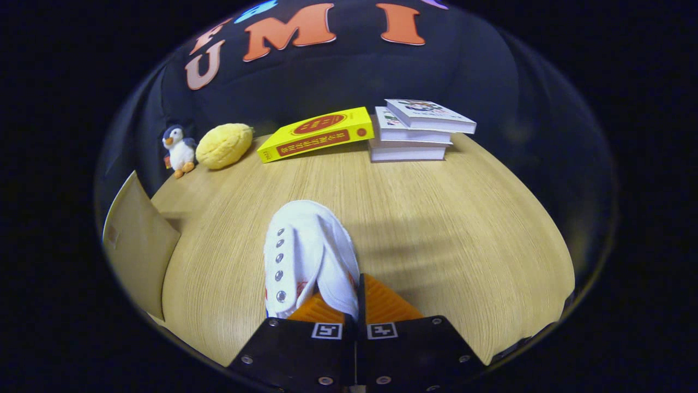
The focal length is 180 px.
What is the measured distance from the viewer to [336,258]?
12.6cm

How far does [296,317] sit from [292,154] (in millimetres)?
381

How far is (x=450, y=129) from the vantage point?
31.5 cm

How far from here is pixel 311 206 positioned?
17.5 cm

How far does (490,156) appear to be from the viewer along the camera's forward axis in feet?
1.206

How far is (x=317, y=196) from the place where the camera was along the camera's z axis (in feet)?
0.934

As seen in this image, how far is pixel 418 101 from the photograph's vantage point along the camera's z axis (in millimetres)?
477

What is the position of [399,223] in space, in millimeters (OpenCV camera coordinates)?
(61, 31, 234)

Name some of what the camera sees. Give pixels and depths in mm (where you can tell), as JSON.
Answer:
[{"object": "yellow plush bun", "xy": [223, 144], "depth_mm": 350}, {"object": "white canvas shoe", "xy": [308, 256], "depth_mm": 125}, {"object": "yellow book", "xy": [316, 134], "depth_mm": 350}, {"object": "wooden table", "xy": [436, 218], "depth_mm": 234}, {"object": "small penguin toy", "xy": [178, 150]}]

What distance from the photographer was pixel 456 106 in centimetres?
51.9

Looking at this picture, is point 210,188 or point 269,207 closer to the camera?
point 269,207

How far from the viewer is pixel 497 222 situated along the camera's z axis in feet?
0.700

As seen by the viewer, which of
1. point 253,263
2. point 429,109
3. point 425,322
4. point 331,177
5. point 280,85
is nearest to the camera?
point 425,322

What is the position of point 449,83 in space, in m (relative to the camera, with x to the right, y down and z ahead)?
(0.359, -0.520, 0.447)

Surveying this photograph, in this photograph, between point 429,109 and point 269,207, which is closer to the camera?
point 269,207

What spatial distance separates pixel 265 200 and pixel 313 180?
95 millimetres

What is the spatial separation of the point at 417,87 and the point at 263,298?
0.770 m

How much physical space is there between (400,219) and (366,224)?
0.047 metres
